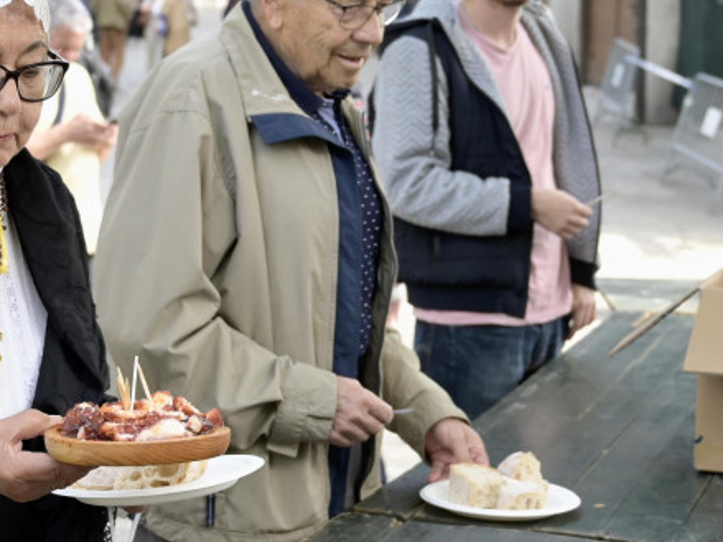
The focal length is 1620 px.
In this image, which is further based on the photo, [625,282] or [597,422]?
[625,282]

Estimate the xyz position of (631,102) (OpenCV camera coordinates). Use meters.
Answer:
(3.30, -2.05, 19.96)

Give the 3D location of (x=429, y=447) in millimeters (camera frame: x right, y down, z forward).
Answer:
(137, 358, 3305)

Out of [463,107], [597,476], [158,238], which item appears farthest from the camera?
[463,107]

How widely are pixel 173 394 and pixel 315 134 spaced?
0.54 metres

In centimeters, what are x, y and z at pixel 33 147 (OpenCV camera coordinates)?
(-127, -48, 626)

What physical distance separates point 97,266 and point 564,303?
1.78m

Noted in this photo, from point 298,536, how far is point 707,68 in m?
16.3

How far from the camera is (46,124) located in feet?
20.8

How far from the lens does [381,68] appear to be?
429cm

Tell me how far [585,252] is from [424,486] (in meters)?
1.41

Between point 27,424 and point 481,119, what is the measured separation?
2400mm

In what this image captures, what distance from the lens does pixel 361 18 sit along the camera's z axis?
3015 mm

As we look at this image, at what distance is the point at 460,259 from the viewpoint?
425 cm

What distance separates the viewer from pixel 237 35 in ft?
10.1

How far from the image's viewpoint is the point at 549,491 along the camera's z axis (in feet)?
10.4

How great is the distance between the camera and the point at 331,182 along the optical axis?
3.04 metres

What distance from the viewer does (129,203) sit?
2.93 metres

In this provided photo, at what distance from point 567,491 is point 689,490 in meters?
0.30

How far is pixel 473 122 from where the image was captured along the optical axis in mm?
4217

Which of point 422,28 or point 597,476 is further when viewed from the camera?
point 422,28

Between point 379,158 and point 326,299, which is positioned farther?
point 379,158

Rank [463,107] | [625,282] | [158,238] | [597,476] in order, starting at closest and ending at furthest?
[158,238] → [597,476] → [463,107] → [625,282]
